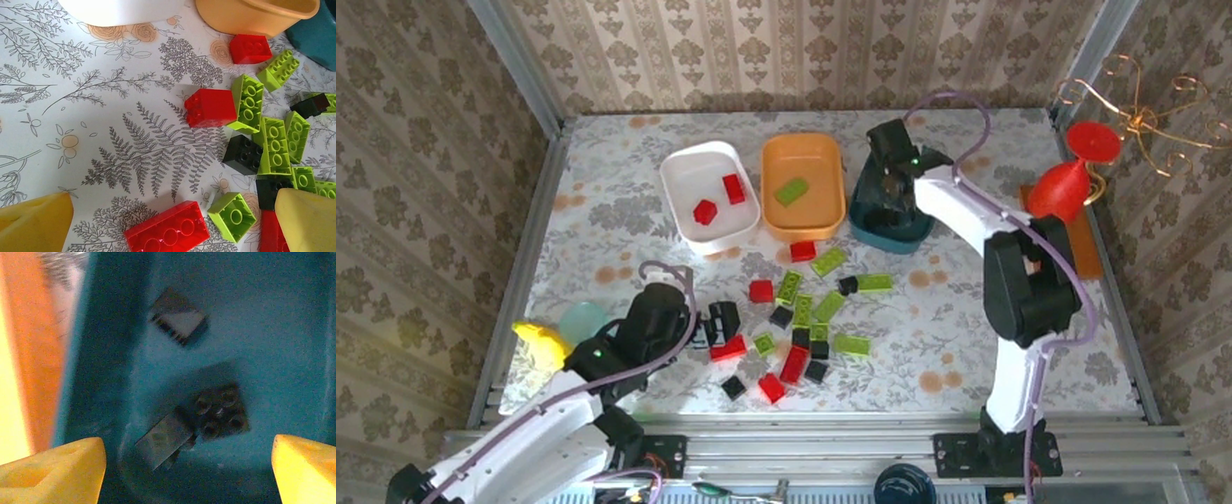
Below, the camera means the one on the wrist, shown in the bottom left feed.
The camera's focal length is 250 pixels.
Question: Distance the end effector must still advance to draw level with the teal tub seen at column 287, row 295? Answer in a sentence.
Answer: The approach-axis offset between the TCP and the teal tub seen at column 287, row 295 is 10.7 centimeters.

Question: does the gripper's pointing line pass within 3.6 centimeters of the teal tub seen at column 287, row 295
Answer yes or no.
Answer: no

